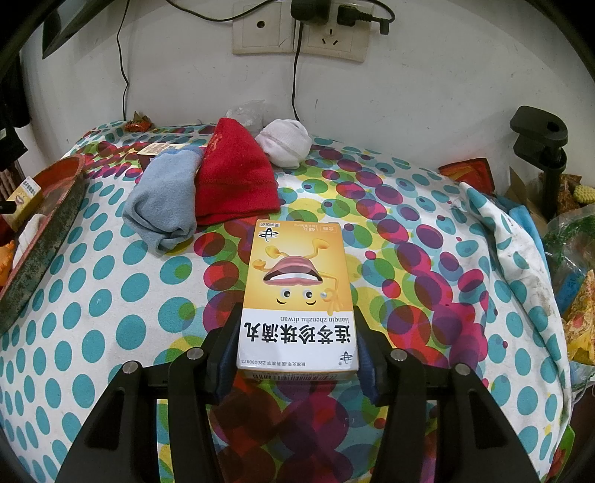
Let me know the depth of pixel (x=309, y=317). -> Pixel (x=309, y=317) sits about 3.7 inches away.
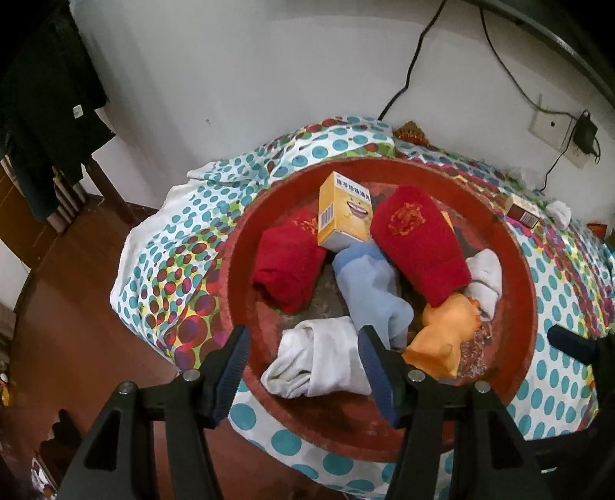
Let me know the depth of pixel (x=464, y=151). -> Pixel (x=464, y=151) sits about 13.1 inches away.
